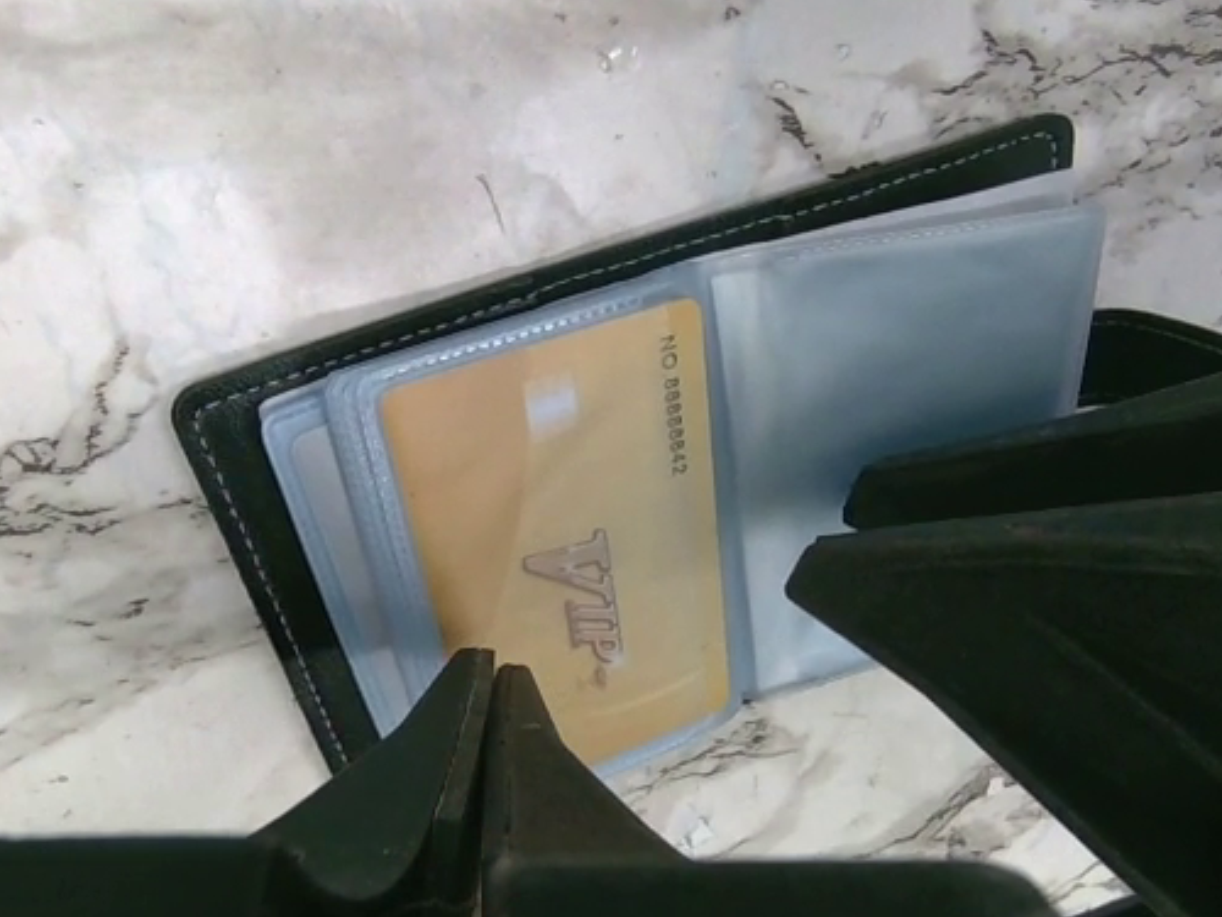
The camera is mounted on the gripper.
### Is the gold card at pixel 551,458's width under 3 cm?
no

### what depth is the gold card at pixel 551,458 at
158 mm

